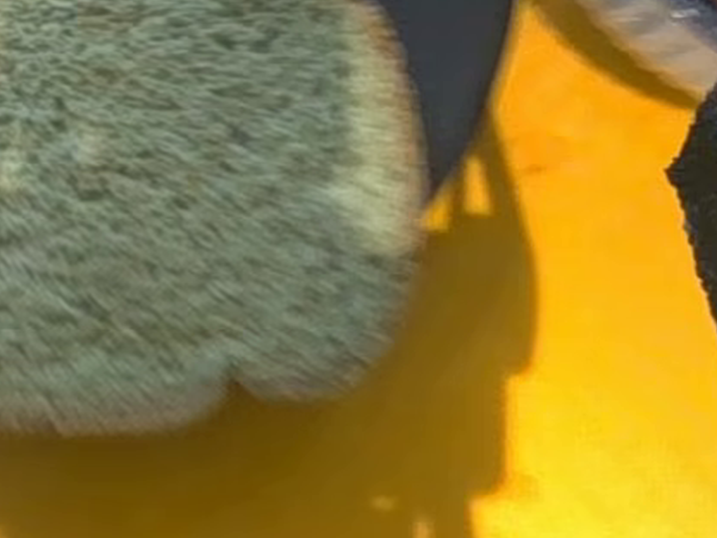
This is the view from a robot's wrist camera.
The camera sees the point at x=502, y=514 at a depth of 240 mm.
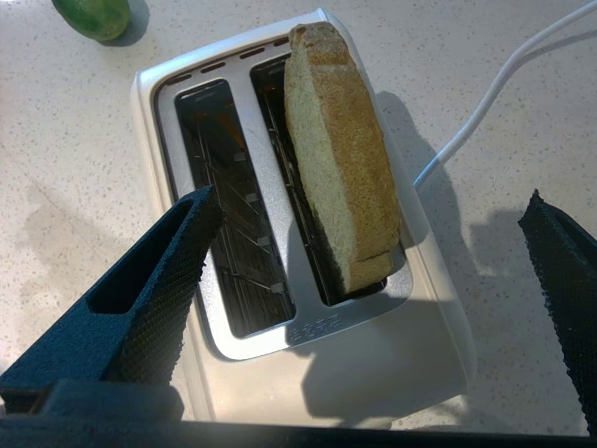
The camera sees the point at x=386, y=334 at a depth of 163 mm.
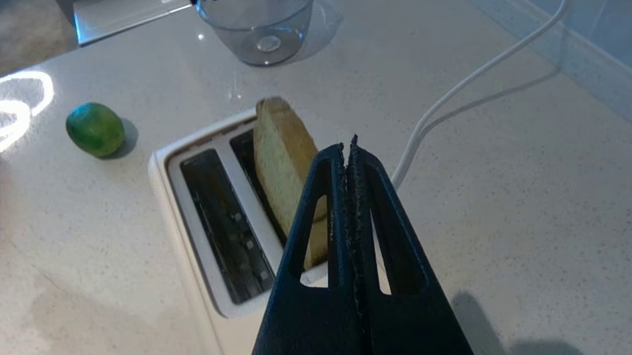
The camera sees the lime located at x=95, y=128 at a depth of 521 mm.
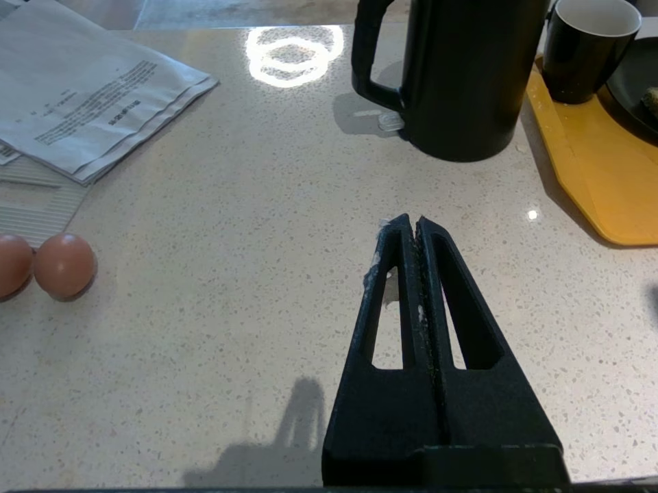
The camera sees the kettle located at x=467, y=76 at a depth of 408 mm.
